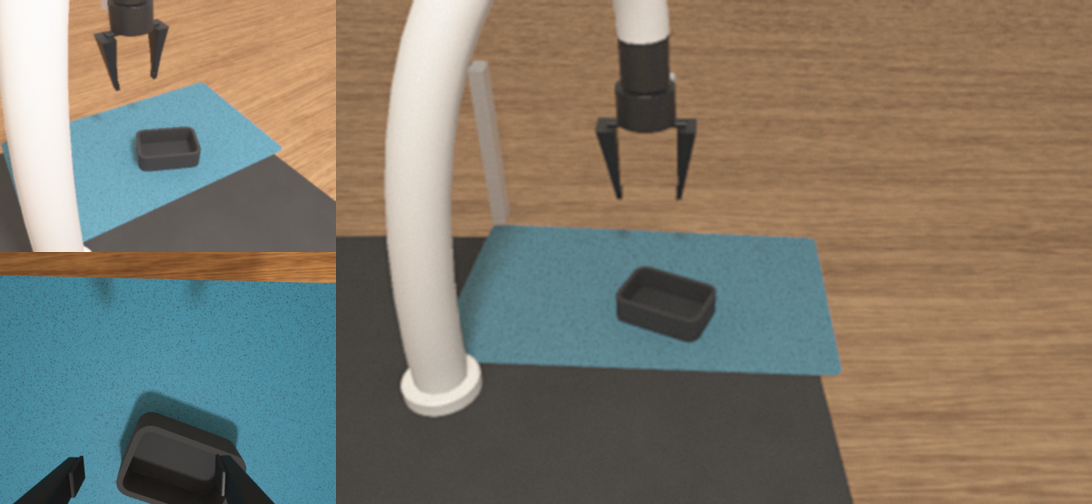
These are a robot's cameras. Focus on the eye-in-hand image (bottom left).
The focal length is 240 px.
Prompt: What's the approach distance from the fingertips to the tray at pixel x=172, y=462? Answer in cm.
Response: 13.9

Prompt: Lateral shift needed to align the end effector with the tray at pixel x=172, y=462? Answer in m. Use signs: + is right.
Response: 0.017

